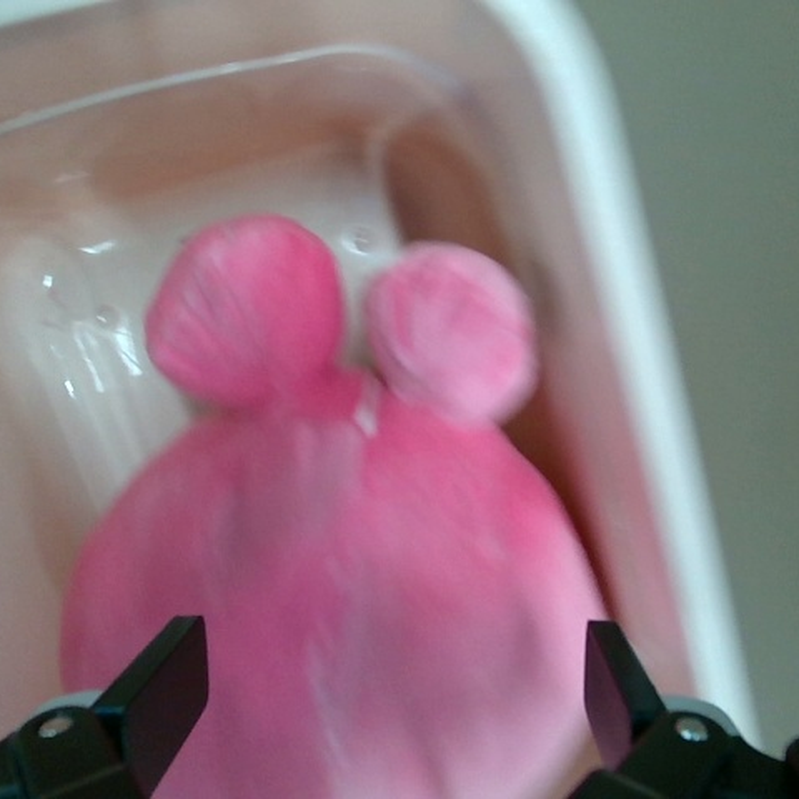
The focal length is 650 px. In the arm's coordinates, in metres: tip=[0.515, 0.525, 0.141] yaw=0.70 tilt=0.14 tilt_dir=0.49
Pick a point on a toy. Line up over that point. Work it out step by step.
Toy: pixel (383, 570)
Where the gripper would land: (396, 598)
Offset right in the picture ≈ -0.003 m
Offset up in the picture ≈ 0.007 m
Picture right, in the arm's axes = (cos(yaw), sin(yaw)) = (cos(0.70), sin(0.70)) = (0.765, 0.644)
Picture up, in the arm's axes = (-sin(yaw), cos(yaw)) = (-0.644, 0.765)
Move = offset right × picture right + offset up × picture up = -0.003 × (0.765, 0.644) + 0.007 × (-0.644, 0.765) = (-0.007, 0.003) m
Goal = tip + move = (0.515, 0.525) + (-0.007, 0.003) = (0.508, 0.528) m
Length of the move = √((-0.007)² + 0.003²) = 0.008 m
Lined up before the move (within 0.02 m)? 0.008 < 0.02, so yes
